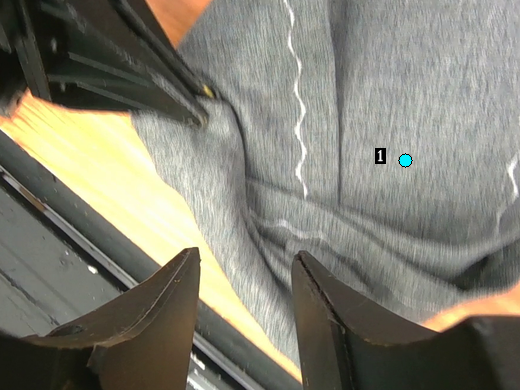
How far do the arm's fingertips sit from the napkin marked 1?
The fingertips are 110 millimeters from the napkin marked 1.
